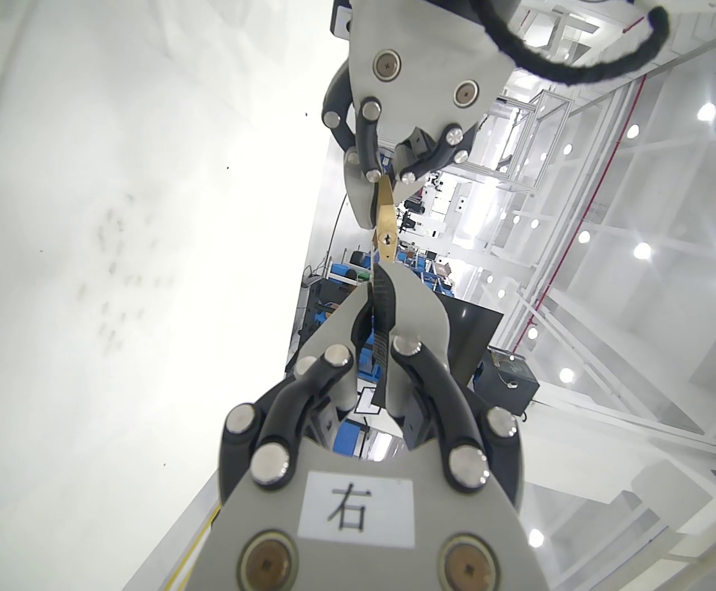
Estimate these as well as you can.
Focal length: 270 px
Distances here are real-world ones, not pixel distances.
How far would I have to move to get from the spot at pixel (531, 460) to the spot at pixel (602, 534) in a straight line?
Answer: 379 centimetres
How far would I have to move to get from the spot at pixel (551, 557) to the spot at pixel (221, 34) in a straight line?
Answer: 881 centimetres
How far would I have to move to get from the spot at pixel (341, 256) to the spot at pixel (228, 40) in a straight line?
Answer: 349 centimetres
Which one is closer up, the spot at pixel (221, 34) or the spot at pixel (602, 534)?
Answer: the spot at pixel (221, 34)
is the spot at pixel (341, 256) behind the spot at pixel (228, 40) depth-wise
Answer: yep
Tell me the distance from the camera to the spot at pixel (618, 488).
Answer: 278 centimetres
